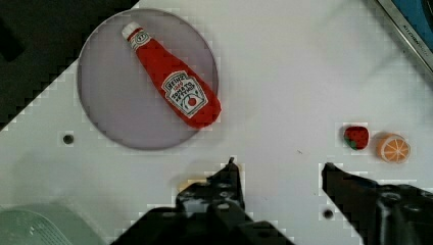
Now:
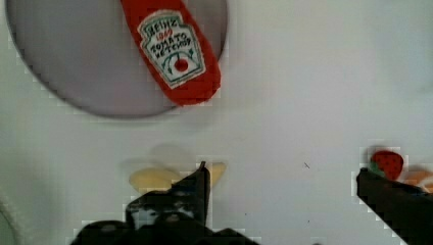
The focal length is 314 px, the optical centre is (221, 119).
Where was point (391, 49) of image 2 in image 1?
[313, 31]
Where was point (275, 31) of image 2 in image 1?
[233, 36]
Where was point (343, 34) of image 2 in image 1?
[279, 28]
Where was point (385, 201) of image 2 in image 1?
on the gripper
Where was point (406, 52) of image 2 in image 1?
[323, 31]
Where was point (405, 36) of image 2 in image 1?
[320, 20]
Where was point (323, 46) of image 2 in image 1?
[268, 40]
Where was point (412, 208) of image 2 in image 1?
on the gripper
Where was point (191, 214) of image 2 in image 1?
on the gripper
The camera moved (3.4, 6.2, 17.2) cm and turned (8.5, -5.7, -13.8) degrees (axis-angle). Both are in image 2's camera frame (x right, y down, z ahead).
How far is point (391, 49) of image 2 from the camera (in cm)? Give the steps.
Match in image 1: (313, 31)
Lens distortion: small
With the camera's turn undone = (313, 31) rotated by (-8.5, 5.7, 13.8) degrees = (358, 105)
Shift in y = 105 - 49 = 56 px
Pixels from centre = 105 - 119 = -14 px
Depth = (focal length * move down - pixels from centre * move ahead) / shift = (314 * 6.2 - (-14) * 17.2) / 56 = (1946.8 - (-240.8)) / 56 = 2187.6 / 56 = 39.1 cm
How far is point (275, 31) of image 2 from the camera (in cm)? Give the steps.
Match in image 1: (233, 36)
Lens distortion: small
With the camera's turn undone = (233, 36) rotated by (-8.5, 5.7, 13.8) degrees = (277, 92)
Shift in y = 92 - 31 = 61 px
Pixels from centre = 92 - 119 = -27 px
Depth = (focal length * move down - pixels from centre * move ahead) / shift = (314 * 6.2 - (-27) * 17.2) / 61 = (1946.8 - (-464.4)) / 61 = 2411.2 / 61 = 39.5 cm
